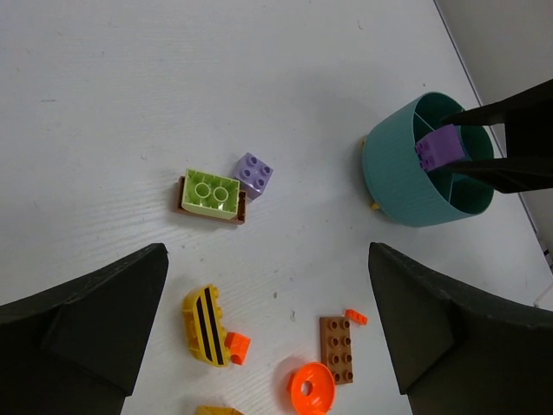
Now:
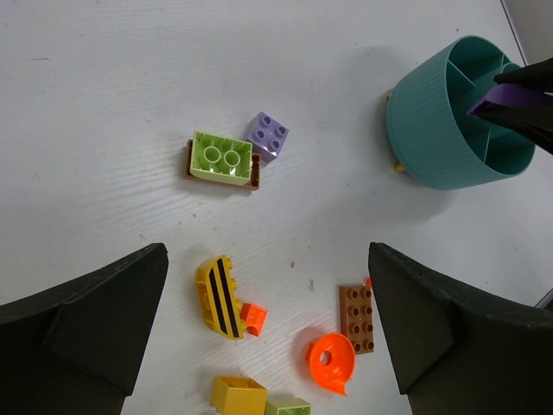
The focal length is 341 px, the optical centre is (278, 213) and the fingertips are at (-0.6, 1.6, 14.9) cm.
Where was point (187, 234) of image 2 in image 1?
[176, 264]
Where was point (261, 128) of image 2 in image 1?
[247, 167]
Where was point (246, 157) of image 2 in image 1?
[233, 193]
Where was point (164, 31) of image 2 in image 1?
[162, 79]
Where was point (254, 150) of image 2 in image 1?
[241, 187]
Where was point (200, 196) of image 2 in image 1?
[190, 229]
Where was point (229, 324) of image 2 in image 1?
[214, 351]
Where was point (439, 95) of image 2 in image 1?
[408, 141]
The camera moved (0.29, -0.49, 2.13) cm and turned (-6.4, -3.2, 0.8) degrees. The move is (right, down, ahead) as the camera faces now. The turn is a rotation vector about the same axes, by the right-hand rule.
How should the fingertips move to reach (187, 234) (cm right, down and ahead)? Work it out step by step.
Same point in image 1: (176, 264)
Lens distortion: small, but the shift is too small to rely on once the turn is undone
Depth by eye ~ 27.3 cm
Right of the camera = (x - centre x) * depth / focal length = (187 - 278) * 27.3 / 341 = -7.3 cm
Down from the camera = (y - centre y) * depth / focal length = (234 - 213) * 27.3 / 341 = 1.7 cm
Offset = (right, down, depth) - fingertips = (-7.3, 1.7, 27.3) - (-0.6, 1.6, 14.9) = (-6.7, 0.1, 12.4) cm
Is that point where the fingertips would close? no
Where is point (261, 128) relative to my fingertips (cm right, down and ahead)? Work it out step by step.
Same point in image 1: (247, 167)
Lens distortion: small
With the camera's turn undone = (247, 167) rotated by (6.4, 3.2, -0.8) degrees = (265, 128)
Disparity in x = 265 - 261 = 4 px, too small to triangulate
Depth by eye ~ 29.8 cm
Right of the camera = (x - centre x) * depth / focal length = (261 - 278) * 29.8 / 341 = -1.5 cm
Down from the camera = (y - centre y) * depth / focal length = (128 - 213) * 29.8 / 341 = -7.4 cm
Offset = (right, down, depth) - fingertips = (-1.5, -7.4, 29.8) - (-0.6, 1.6, 14.9) = (-0.9, -9.0, 14.9) cm
Is that point where the fingertips would close? no
